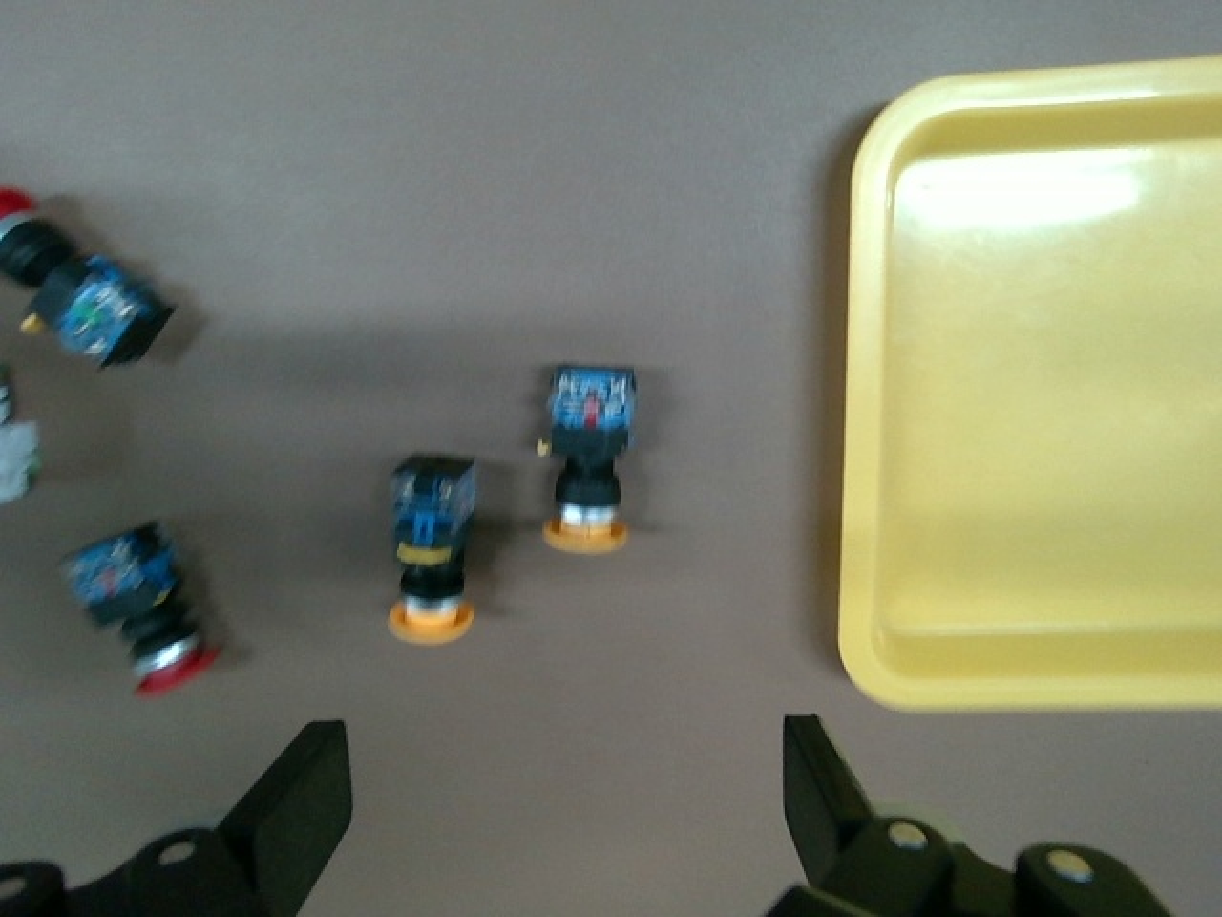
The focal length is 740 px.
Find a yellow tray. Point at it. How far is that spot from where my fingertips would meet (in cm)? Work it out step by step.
Where the fingertips would meet: at (566, 730), depth: about 16.4 cm
Yellow tray: at (1033, 415), depth: about 32.6 cm
Forward = object depth - fingertip depth = 32.6 - 16.4 = 16.2 cm
Right of the fingertips: about 19.6 cm
Down from the fingertips: about -8.0 cm
Total distance = sqrt(forward^2 + right^2 + down^2) = sqrt(16.2^2 + 19.6^2 + (-8.0)^2) = 26.7 cm
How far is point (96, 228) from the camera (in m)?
0.332
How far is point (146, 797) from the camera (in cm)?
41.3
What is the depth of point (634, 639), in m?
0.367
